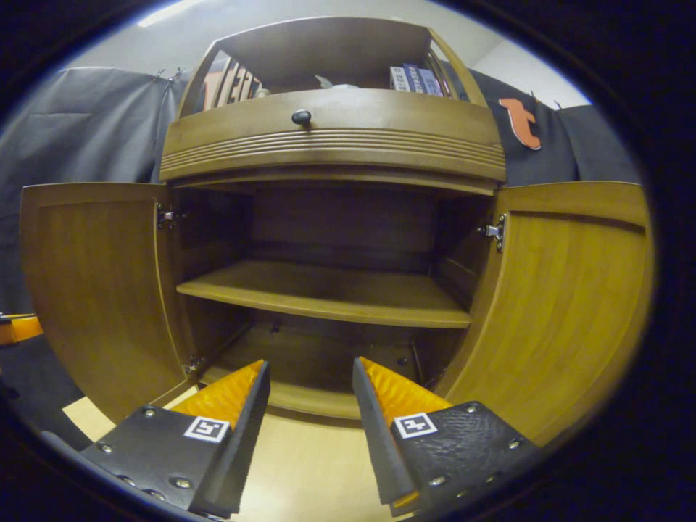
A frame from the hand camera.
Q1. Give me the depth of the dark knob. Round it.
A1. 9 inches

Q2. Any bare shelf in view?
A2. yes

